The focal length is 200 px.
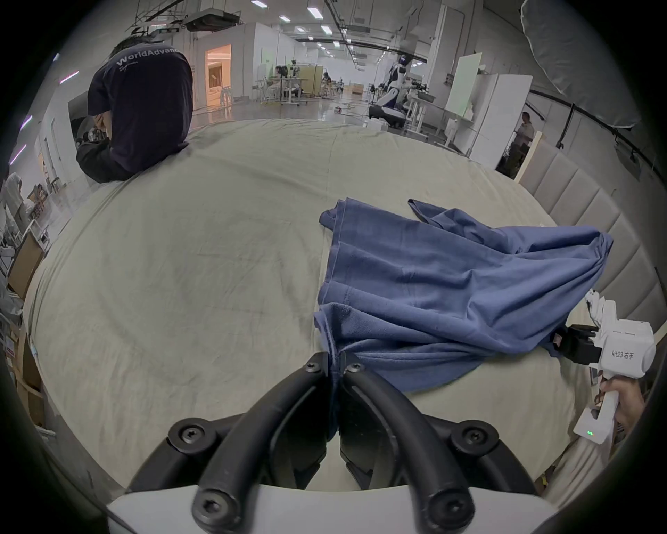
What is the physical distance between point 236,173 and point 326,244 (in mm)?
269

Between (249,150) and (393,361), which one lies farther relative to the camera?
(249,150)

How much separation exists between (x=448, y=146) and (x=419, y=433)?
441.3 cm

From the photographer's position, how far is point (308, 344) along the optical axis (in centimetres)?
16.9

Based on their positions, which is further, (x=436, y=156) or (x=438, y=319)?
(x=436, y=156)

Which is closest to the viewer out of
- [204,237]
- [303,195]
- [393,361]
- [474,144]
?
[393,361]

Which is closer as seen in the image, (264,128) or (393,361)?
(393,361)

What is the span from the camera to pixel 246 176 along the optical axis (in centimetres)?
33.6

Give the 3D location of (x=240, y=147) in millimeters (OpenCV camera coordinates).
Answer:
(-261, -336, 447)

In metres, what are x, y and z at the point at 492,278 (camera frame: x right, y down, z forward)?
(0.216, 0.015, 0.213)

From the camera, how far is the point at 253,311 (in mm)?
180

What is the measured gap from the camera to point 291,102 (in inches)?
148.15

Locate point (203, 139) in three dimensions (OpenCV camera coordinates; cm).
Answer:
(-48.5, -47.8, 52.6)

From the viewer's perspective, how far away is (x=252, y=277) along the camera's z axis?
203 mm

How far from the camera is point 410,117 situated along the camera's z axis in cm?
379.3

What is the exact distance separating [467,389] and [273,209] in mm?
339

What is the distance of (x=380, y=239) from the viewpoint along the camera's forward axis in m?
0.25

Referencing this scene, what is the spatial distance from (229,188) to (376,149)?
44.4 centimetres

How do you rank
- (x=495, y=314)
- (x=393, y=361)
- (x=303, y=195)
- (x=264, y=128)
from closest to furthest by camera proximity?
(x=393, y=361)
(x=495, y=314)
(x=303, y=195)
(x=264, y=128)

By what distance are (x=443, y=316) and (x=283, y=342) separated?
0.15 meters

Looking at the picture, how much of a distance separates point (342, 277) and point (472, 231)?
0.781 ft

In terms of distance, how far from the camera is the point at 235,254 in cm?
21.9

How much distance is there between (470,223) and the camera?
0.28 m
